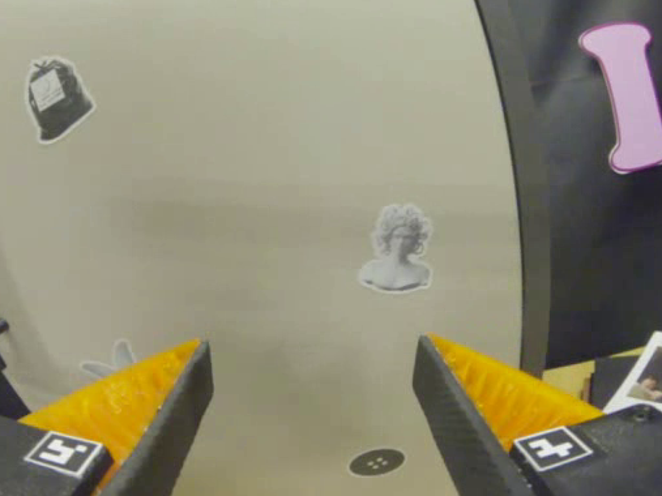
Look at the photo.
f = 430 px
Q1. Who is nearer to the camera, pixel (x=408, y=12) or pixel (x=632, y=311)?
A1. Pixel (x=408, y=12)

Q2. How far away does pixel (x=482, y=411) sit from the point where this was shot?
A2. ~10.4 centimetres

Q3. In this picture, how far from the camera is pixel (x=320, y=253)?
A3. ~20.0 centimetres

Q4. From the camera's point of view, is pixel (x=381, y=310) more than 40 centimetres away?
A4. Nope

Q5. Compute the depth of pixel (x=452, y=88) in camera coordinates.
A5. ~17.6 centimetres

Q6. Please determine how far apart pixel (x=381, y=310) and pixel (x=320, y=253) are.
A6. ~4.7 centimetres

